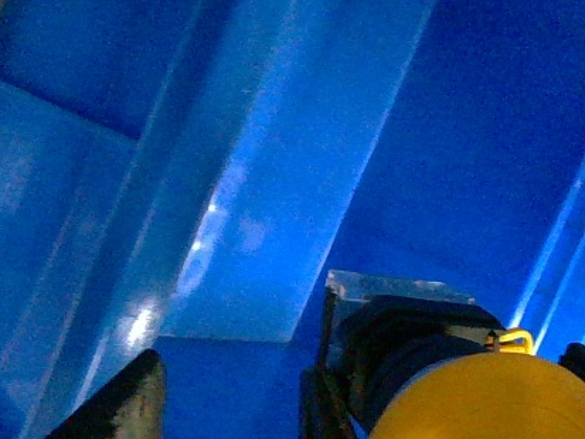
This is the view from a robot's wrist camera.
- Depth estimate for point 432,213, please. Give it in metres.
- approximately 0.420 metres
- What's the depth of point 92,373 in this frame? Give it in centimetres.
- approximately 13.0 centimetres
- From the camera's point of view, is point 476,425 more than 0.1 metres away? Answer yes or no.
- no
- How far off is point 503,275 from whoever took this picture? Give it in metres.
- approximately 0.376 metres
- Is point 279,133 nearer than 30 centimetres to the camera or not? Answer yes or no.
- no
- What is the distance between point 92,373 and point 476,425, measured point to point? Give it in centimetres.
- approximately 9.2 centimetres
